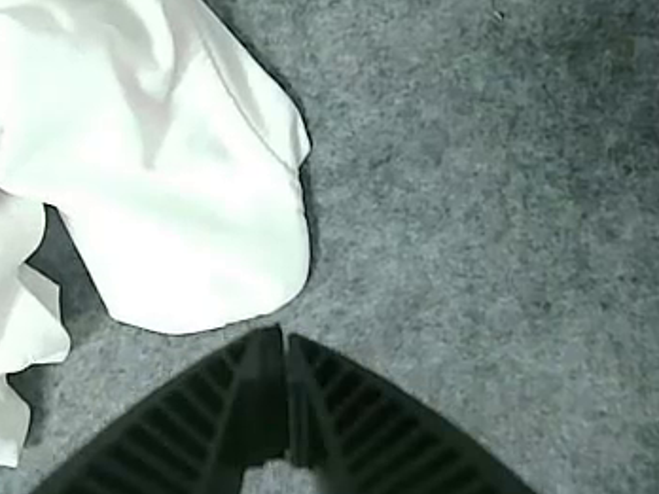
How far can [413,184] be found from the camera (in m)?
0.259

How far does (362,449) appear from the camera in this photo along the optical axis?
0.104 meters

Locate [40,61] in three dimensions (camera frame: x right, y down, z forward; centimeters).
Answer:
(-7.4, -4.8, 21.8)

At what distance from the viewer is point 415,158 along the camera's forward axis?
259 millimetres

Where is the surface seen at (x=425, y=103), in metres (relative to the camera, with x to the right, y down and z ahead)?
(0.029, -0.044, 0.258)

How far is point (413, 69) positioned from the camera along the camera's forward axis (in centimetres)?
25.8

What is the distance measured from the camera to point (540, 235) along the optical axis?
0.831 feet

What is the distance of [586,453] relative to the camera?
25.3 cm

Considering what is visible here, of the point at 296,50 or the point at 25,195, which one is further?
the point at 296,50

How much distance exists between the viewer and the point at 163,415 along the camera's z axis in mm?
111

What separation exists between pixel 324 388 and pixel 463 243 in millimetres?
147

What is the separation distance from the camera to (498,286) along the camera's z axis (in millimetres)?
256

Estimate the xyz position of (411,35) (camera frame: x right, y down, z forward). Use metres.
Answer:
(0.025, -0.065, 0.258)

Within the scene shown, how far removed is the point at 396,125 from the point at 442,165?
1.9 centimetres

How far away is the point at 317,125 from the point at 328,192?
21 mm

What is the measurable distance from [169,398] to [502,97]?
170 millimetres

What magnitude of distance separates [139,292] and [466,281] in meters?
0.100

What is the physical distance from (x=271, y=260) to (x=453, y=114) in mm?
70

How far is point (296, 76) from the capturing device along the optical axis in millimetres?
264
